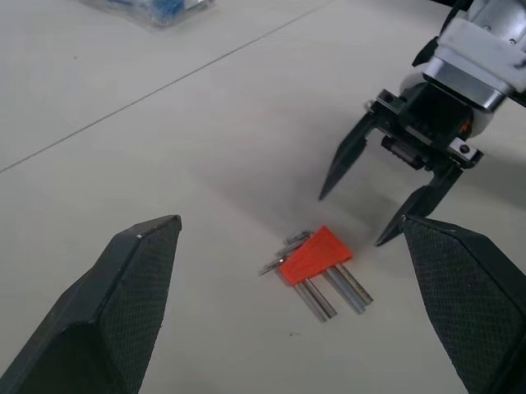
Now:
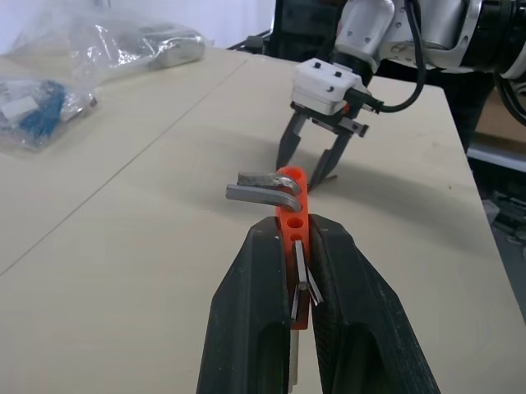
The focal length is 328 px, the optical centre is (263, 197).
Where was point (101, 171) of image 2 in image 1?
[209, 53]
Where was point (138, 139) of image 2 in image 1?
[244, 35]
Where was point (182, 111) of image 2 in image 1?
[287, 20]
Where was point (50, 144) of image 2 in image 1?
[172, 25]
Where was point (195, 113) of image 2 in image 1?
[298, 24]
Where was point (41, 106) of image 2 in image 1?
out of view
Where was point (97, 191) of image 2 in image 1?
[204, 66]
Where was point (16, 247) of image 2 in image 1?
[140, 90]
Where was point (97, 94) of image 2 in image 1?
out of view
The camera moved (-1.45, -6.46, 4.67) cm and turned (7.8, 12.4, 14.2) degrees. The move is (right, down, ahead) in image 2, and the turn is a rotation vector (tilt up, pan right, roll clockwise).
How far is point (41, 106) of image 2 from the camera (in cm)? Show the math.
Same point in image 1: out of view, so can't triangulate
Estimated depth ≈ 38.8 cm
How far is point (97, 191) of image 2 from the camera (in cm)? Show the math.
Same point in image 1: (204, 66)
Lens distortion: small
Without the rotation = (204, 66) rotated by (-7.8, -12.4, -14.2) degrees = (105, 135)
Shift in y = 135 - 191 = -56 px
Pixels from centre = 135 - 197 = -62 px
Depth = (focal length * move down - pixels from centre * move ahead) / shift = (328 * (-6.46) - (-62) * 4.67) / (-56) = (-2118.88 - (-289.54)) / (-56) = -1829.34 / (-56) = 32.7 cm
